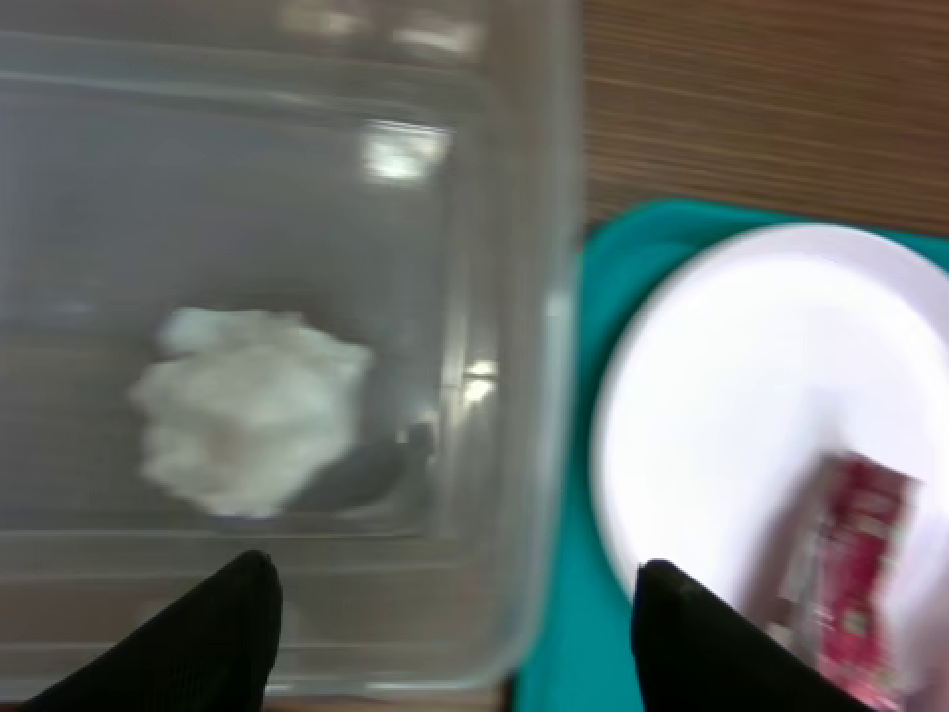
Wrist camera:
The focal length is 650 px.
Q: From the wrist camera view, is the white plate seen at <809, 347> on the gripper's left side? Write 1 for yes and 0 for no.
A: 0
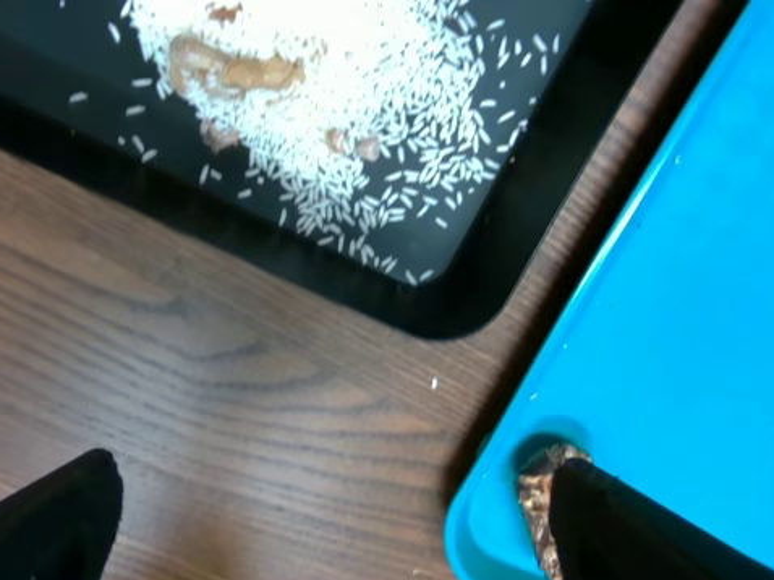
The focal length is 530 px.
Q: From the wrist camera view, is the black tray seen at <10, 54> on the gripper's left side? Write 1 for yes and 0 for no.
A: 1
